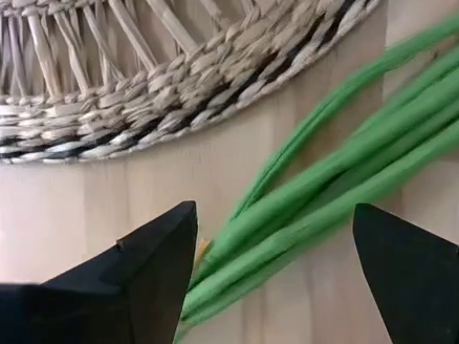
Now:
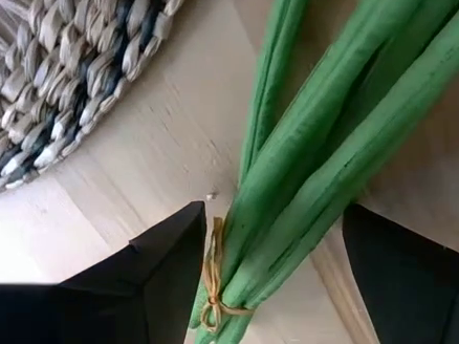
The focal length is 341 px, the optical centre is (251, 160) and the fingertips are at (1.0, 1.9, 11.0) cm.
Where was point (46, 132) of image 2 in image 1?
[110, 136]
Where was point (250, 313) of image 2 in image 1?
[187, 329]
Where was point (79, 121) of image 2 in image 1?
[139, 139]
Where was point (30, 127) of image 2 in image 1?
[101, 128]
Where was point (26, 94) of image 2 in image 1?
[115, 109]
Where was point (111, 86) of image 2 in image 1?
[175, 129]
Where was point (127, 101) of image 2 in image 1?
[176, 142]
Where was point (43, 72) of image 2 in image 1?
[136, 101]
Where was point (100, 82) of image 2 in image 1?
[171, 124]
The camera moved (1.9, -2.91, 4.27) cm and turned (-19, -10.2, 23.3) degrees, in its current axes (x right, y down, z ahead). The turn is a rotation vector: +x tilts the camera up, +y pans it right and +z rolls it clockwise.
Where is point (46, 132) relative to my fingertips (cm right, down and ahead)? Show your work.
Match in image 1: (110, 136)
Lens distortion: small
Without the rotation = (110, 136) rotated by (19, 10.2, -23.3) degrees = (150, 71)
Parallax in x = 150 − 46 = 104 px
Pixels from centre = 150 − 251 = -101 px
Depth = (focal length × move right − pixels from centre × move ahead) / parallax = (341 × 1.9 − (-101) × 4.27) / 104 = (647.9 − (-431.27)) / 104 = 1079.17 / 104 = 10.4 cm
Right of the camera = (x − centre x) × depth / focal length = (46 − 251) × 10.4 / 341 = -6.3 cm
Down from the camera = (y − centre y) × depth / focal length = (132 − 160) × 10.4 / 341 = -0.9 cm
Offset = (right, down, depth) − fingertips = (-6.3, -0.9, 10.4) − (1.0, 1.9, 11.0) = (-7.3, -2.8, -0.6) cm
Between the fingers? no
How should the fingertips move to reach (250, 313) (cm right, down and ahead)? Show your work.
Match in image 1: (187, 329)
Lens distortion: small
Without the rotation = (187, 329) rotated by (19, 10.2, -23.3) degrees = (294, 205)
Parallax in y = 205 − 313 = -108 px
Pixels from centre = 205 − 160 = 45 px
Depth = (focal length × move down − pixels from centre × move ahead) / parallax = (341 × (-2.91) − 45 × 4.27) / (-108) = (-992.31 − 192.15) / (-108) = -1184.46 / (-108) = 11.0 cm
Right of the camera = (x − centre x) × depth / focal length = (250 − 251) × 11.0 / 341 = 0.0 cm
Down from the camera = (y − centre y) × depth / focal length = (313 − 160) × 11.0 / 341 = 4.9 cm
Offset = (right, down, depth) − fingertips = (0.0, 4.9, 11.0) − (1.0, 1.9, 11.0) = (-1.0, 3.0, 0.0) cm
Between the fingers? no
